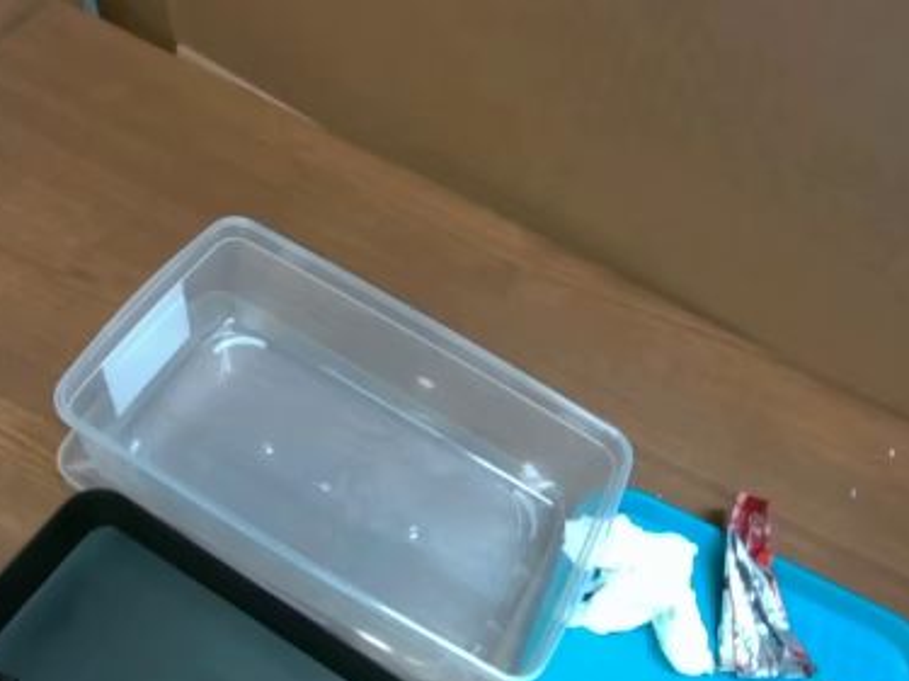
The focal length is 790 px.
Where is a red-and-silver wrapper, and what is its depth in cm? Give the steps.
Position in the image: (762, 653)
Endpoints: (765, 500), (765, 677)
Apparent size = 677 − 500 = 177 px
Physical size ≈ 12.5 cm
Depth = focal length × physical size / apparent size = 790 × 12.5 / 177 = 55.8 cm
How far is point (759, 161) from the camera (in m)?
0.58
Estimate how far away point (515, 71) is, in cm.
60.9
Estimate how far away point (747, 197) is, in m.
0.60
